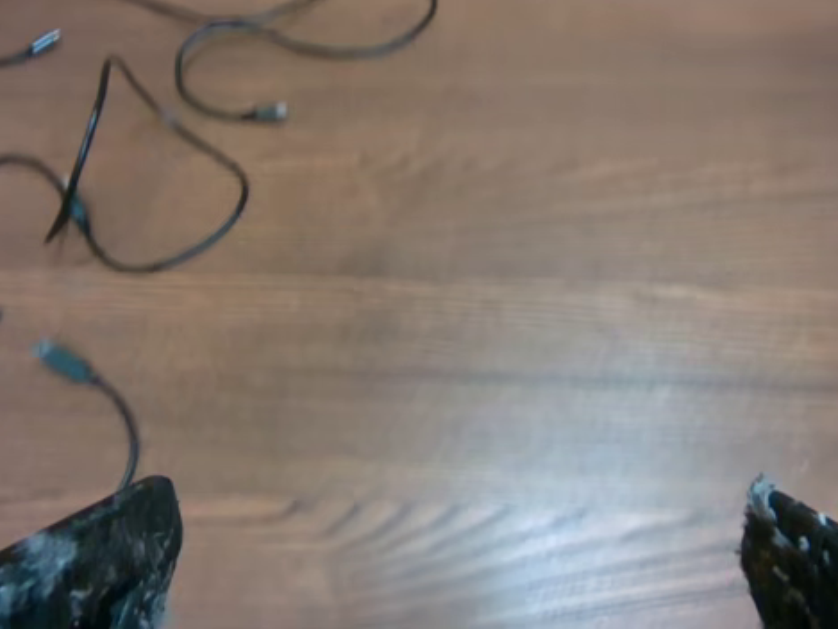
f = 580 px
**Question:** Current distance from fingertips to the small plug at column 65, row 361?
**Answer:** 41.8 centimeters

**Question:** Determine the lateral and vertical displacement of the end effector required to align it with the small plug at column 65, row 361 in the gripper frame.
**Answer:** left by 28.4 centimeters, down by 13.9 centimeters

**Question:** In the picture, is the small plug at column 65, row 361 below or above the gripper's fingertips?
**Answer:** above

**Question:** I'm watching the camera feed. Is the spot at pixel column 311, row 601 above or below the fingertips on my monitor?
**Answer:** below

